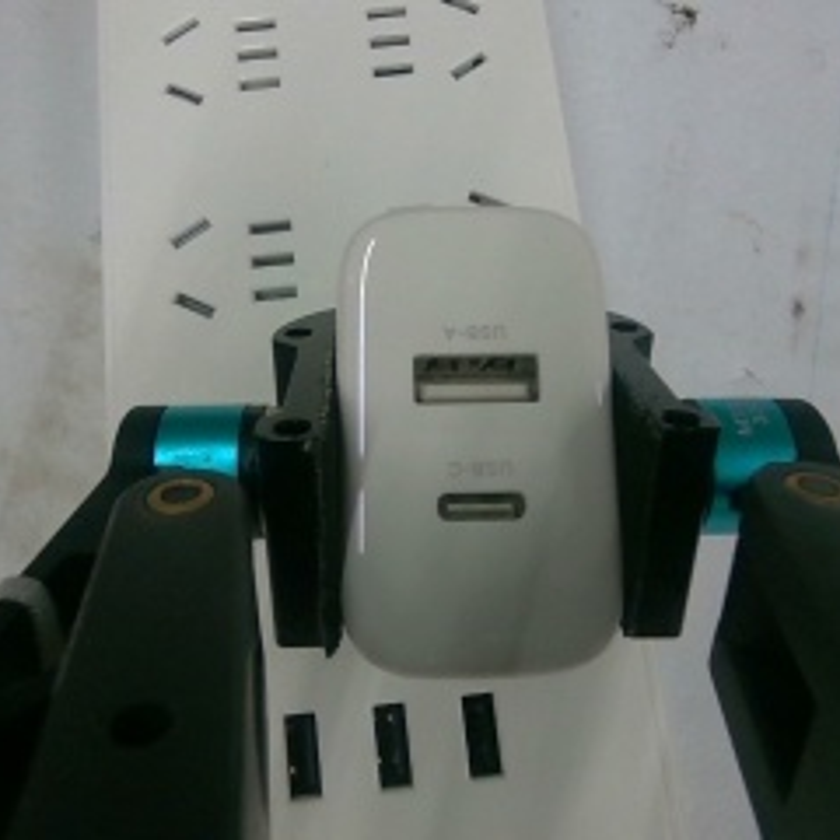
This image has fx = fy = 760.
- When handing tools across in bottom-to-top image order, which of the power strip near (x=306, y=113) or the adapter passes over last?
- The power strip
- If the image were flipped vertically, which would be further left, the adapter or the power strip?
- The power strip
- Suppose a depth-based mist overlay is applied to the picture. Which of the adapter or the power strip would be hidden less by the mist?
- The adapter
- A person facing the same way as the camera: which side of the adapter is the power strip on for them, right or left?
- Left
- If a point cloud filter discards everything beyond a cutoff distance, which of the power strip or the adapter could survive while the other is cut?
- The adapter
